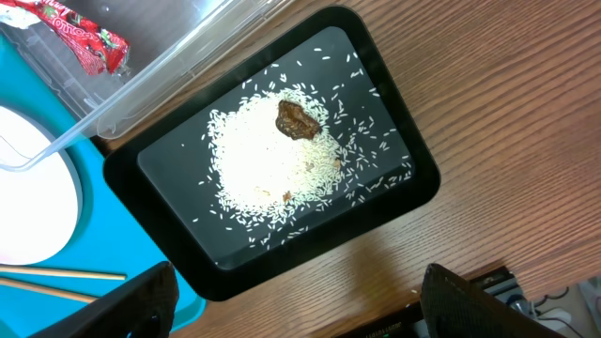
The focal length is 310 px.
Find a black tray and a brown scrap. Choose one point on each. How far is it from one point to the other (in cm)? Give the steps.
Black tray: at (155, 169), depth: about 32.2 cm
Brown scrap: at (297, 125), depth: about 28.1 cm
Gap across the image: about 15.6 cm
Depth gap = 32.2 - 28.1 = 4.1 cm
Total distance = sqrt(gap across the image^2 + depth gap^2) = sqrt(15.6^2 + 4.1^2) = 16.1 cm
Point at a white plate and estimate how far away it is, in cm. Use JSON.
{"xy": [40, 192], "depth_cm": 33.5}
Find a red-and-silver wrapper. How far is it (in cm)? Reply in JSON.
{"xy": [99, 47], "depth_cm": 24.1}
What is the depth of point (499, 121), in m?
0.285
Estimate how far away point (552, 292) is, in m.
0.337
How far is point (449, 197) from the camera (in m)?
0.312
